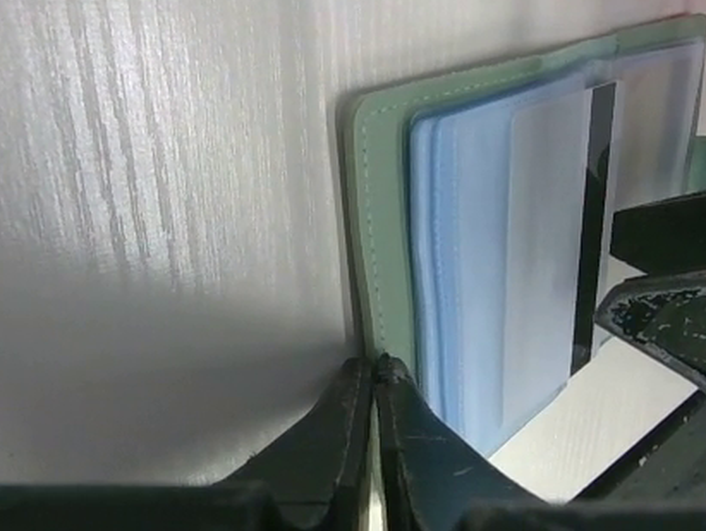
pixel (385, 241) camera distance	5 inches
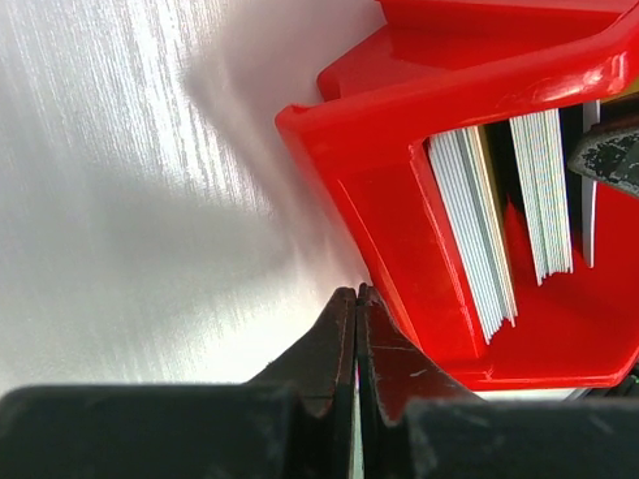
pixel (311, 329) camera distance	4 inches
